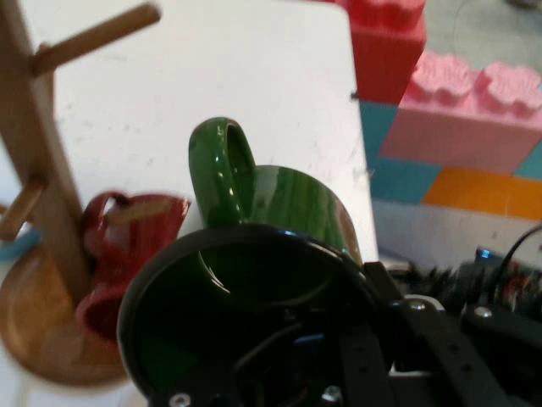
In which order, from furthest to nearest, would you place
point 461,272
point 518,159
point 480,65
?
point 480,65 → point 518,159 → point 461,272

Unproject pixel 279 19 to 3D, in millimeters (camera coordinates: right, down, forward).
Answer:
(10, -251, 704)

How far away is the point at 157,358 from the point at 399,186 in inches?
43.99

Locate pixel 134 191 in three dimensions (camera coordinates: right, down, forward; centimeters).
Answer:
(-13.9, -1.2, 51.9)

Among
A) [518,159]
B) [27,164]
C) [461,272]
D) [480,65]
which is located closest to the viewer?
[27,164]

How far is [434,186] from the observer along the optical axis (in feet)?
4.00

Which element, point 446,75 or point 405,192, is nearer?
point 446,75

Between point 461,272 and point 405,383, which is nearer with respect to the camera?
point 405,383

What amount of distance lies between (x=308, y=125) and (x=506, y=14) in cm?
164.1

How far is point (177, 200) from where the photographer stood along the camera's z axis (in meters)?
0.36

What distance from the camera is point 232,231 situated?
0.441 feet

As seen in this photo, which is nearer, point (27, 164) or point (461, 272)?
point (27, 164)

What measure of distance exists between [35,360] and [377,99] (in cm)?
77.4

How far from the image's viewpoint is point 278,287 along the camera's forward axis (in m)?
0.19

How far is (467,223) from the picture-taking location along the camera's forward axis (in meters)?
1.30

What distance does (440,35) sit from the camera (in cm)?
176.7

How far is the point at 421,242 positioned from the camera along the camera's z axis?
4.098 ft

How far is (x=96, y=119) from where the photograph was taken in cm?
56.7

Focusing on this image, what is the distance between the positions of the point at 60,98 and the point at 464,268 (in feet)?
2.18

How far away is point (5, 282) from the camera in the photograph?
0.42 meters

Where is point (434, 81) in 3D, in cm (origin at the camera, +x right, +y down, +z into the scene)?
(31.4, -23.3, 99.2)

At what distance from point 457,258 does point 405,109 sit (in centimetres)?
43.7

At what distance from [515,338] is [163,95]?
53.0cm
